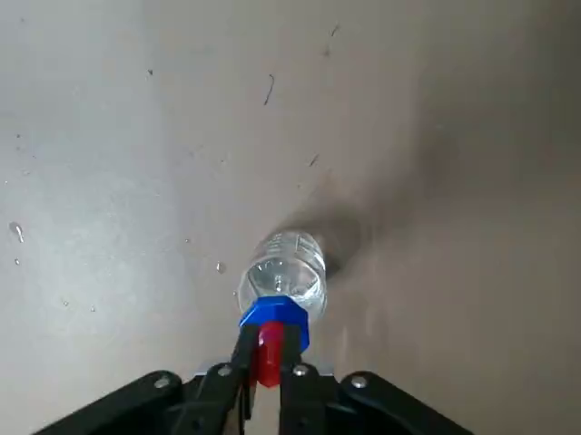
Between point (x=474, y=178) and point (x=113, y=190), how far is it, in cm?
I get 27.2cm.
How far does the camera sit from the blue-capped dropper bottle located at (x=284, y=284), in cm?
Depth: 21.1cm.
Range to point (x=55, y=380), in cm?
About 31.5cm.
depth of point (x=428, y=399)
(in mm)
It's roughly 302mm from the lens.
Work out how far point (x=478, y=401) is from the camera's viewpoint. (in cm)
30.1cm, roughly.
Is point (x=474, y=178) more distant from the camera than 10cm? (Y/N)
Y
